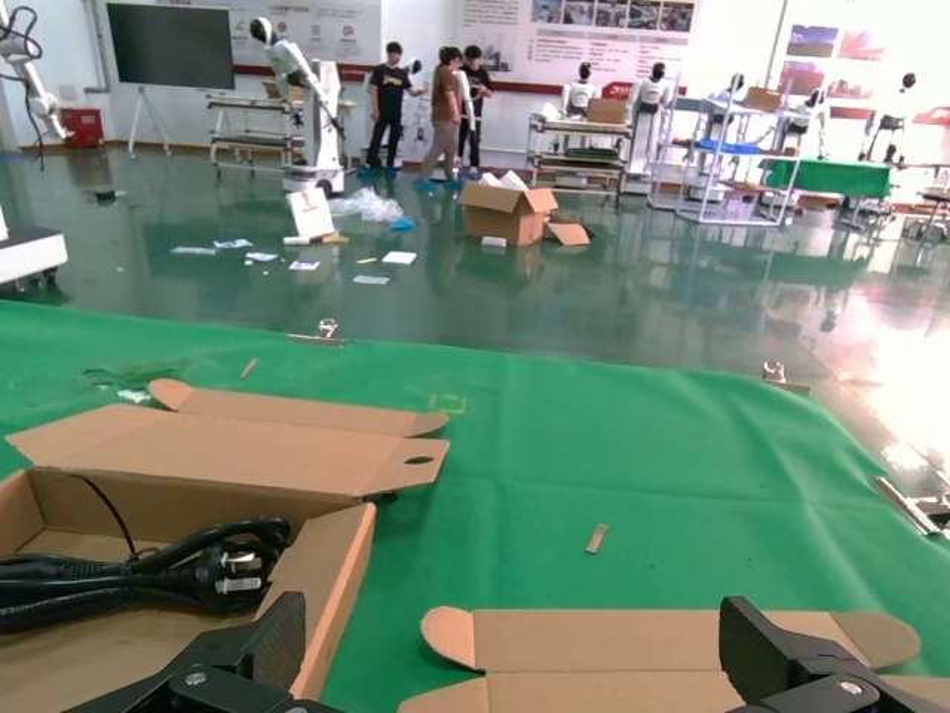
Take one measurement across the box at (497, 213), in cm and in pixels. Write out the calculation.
Physical span ≈ 56.1 cm
Edges: (465, 210), (544, 218)
Span in pixels = √((544 − 465)² + (218 − 210)²) = 79 px
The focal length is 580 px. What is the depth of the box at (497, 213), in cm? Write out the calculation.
Depth = focal length × physical span ÷ span in pixels = 580 × 56.1 ÷ 79 = 411.9 cm
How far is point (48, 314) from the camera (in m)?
0.760
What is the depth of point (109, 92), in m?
5.536
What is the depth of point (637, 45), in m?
5.263
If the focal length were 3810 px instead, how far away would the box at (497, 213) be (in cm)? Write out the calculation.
Depth = focal length × physical span ÷ span in pixels = 3810 × 56.1 ÷ 79 = 2705.6 cm
